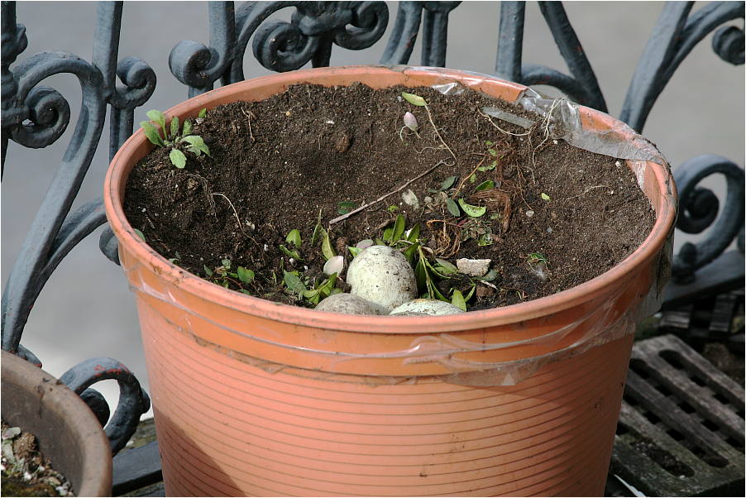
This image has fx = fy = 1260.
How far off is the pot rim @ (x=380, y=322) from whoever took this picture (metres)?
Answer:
Close to 0.798 m.
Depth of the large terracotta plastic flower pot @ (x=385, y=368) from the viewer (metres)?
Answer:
The depth is 0.813 m.
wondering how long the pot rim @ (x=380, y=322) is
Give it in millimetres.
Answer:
About 365 mm, I think.
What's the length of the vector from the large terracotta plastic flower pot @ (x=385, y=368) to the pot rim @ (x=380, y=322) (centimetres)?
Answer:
Around 3.5 cm, point to point.
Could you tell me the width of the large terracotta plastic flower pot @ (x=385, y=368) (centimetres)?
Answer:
That'd be about 32.5 cm.
